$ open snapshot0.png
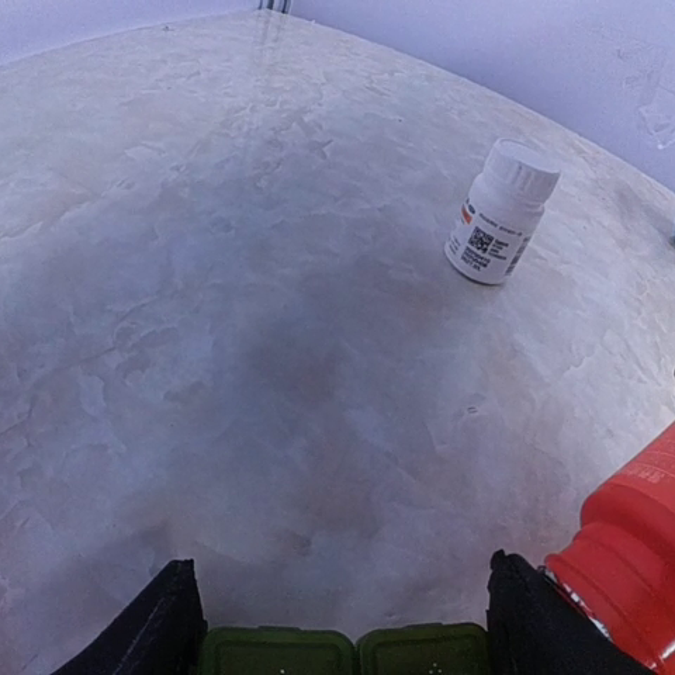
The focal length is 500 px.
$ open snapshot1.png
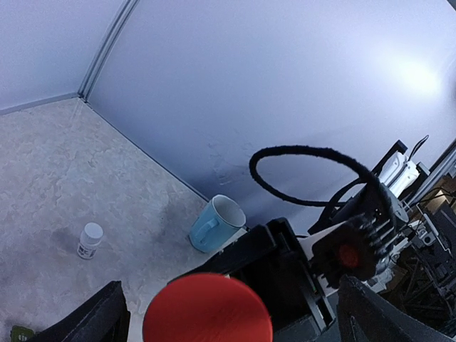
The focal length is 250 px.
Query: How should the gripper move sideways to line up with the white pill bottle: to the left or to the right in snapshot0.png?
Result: right
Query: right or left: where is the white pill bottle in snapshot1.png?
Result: left
